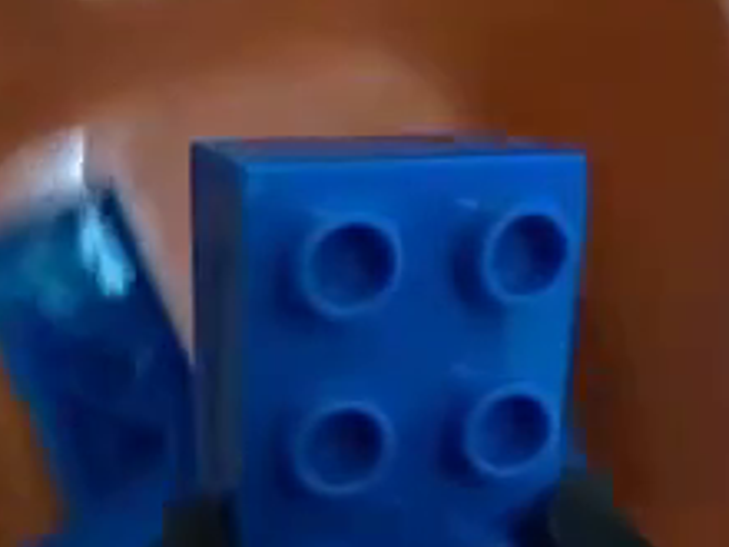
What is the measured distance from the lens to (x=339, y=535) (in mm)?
91

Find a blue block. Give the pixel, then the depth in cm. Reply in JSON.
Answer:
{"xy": [389, 333], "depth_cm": 8.9}

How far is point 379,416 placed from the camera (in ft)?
0.289

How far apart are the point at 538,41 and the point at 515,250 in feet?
0.409

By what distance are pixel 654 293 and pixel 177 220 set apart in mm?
93

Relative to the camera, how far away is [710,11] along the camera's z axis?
18.6cm

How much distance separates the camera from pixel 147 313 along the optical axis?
188 millimetres

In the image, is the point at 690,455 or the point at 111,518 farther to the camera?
the point at 690,455

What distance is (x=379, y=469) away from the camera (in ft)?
0.291

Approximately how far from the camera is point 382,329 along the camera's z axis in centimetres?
8.9

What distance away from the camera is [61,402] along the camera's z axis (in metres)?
0.185

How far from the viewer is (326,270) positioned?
0.286 ft

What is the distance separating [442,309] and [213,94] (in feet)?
0.452

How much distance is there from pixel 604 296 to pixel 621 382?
0.059 ft

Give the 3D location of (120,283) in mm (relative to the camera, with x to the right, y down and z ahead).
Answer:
(-42, 2, 184)

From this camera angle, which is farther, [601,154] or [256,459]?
[601,154]

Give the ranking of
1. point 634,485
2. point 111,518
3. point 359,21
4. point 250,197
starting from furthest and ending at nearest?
point 634,485 > point 359,21 > point 111,518 > point 250,197

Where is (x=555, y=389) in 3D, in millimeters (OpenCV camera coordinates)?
(16, 10, 94)
